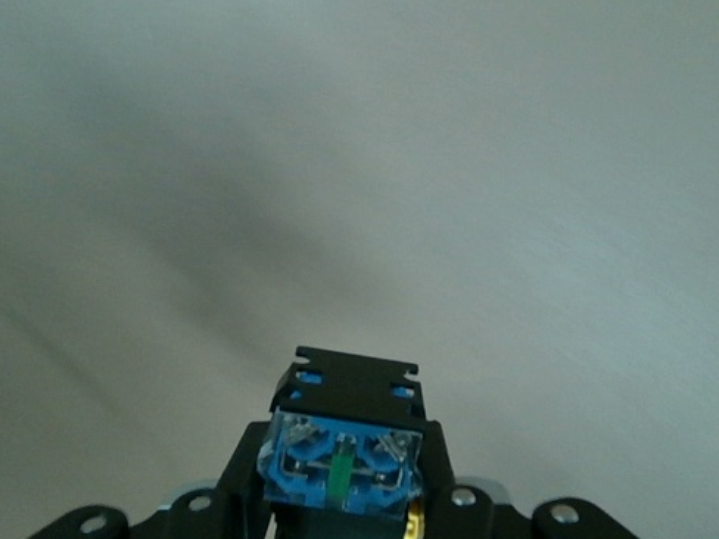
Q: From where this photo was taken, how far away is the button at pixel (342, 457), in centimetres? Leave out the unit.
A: 13.2
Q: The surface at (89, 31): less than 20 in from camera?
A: Yes.
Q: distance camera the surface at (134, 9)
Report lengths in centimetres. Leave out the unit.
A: 27.1
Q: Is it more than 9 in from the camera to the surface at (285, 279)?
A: Yes.
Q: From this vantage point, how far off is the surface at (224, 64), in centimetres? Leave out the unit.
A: 27.1
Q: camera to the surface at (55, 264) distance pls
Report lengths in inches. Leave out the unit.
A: 11.6
